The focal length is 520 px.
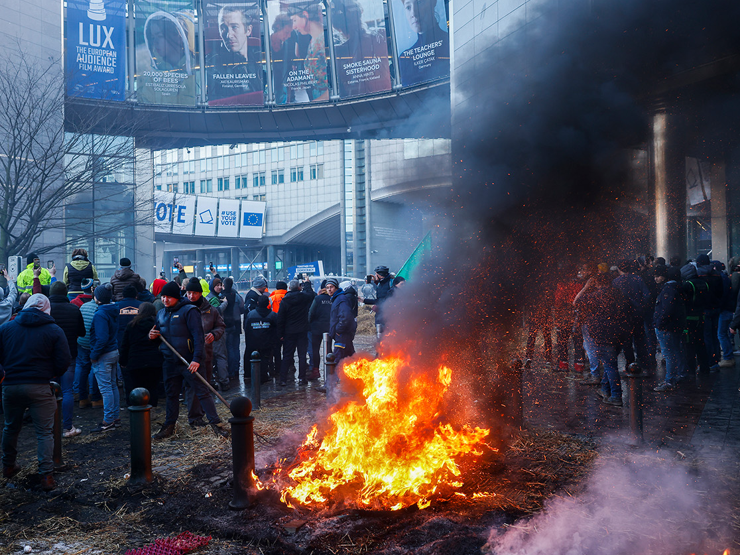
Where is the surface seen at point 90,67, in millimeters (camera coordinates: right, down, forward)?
(-13103, -9862, 24736)

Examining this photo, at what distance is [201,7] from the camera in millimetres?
27749

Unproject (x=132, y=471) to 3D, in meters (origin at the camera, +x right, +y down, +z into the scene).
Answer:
(-2.27, 1.86, 5.04)

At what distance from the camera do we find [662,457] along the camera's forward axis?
5241 millimetres

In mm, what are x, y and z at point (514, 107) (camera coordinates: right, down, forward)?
(1717, -2023, 6167)

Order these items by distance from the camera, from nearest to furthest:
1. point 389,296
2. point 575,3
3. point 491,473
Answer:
point 491,473 < point 575,3 < point 389,296

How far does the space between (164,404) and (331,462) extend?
5016 millimetres

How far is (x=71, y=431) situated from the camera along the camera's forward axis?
266 inches

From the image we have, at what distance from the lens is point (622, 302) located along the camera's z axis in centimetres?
728

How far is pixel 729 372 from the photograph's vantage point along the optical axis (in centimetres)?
938

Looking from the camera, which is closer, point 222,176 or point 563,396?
point 563,396

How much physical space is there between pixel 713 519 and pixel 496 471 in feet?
5.56

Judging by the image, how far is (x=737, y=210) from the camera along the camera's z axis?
13.0m

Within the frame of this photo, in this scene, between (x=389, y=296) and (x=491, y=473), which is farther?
(x=389, y=296)

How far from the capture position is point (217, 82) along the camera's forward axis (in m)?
28.4

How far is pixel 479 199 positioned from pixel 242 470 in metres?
3.93

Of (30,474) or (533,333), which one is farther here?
(533,333)

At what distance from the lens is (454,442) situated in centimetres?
507

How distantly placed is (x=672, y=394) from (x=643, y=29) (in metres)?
5.28

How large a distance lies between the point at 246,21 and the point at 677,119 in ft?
85.5

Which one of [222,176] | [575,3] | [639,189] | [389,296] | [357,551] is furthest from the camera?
[222,176]

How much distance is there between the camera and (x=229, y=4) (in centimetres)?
2794

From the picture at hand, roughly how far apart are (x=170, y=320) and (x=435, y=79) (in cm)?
2196
